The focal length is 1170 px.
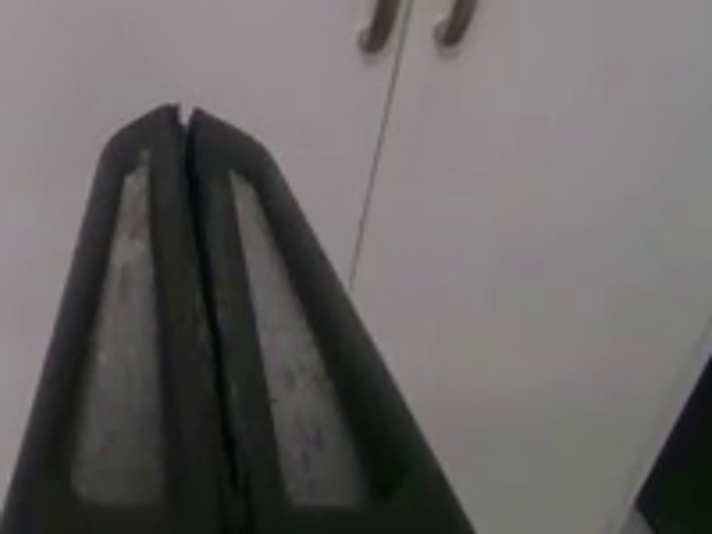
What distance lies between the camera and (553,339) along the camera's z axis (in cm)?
74.0

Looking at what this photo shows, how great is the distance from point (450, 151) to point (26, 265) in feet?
0.720

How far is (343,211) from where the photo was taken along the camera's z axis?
2.003 ft

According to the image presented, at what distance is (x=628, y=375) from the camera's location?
2.589 feet

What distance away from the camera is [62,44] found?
480 millimetres

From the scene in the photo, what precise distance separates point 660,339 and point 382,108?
286mm

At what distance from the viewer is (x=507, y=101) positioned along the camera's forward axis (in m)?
0.596

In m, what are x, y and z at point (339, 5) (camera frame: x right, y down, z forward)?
(-0.009, -0.116, 0.521)

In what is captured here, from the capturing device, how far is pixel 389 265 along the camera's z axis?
0.650 m

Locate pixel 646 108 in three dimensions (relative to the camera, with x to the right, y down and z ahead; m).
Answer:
(0.142, -0.081, 0.632)

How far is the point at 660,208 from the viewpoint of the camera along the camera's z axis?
27.06 inches

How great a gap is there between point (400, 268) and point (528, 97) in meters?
0.117

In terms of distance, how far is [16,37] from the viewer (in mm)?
470

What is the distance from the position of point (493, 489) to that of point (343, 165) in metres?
0.332

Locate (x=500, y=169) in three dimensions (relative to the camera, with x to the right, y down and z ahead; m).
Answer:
(0.070, -0.051, 0.628)

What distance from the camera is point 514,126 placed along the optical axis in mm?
609
